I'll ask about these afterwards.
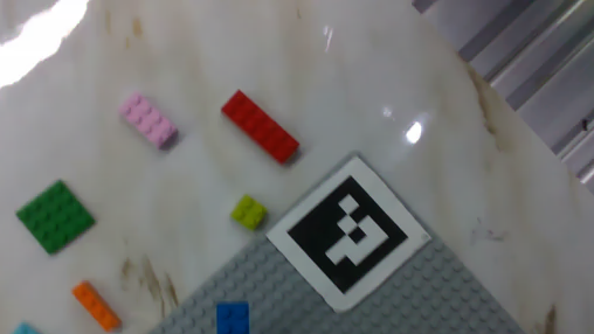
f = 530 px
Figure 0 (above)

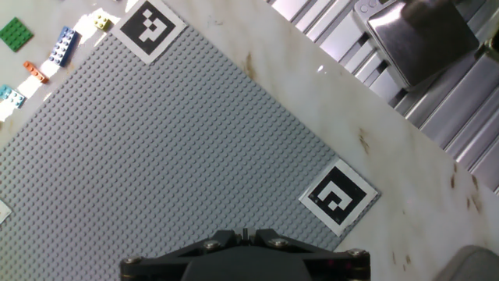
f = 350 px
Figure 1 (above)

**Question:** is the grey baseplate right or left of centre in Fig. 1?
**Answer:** left

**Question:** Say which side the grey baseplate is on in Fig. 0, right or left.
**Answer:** right

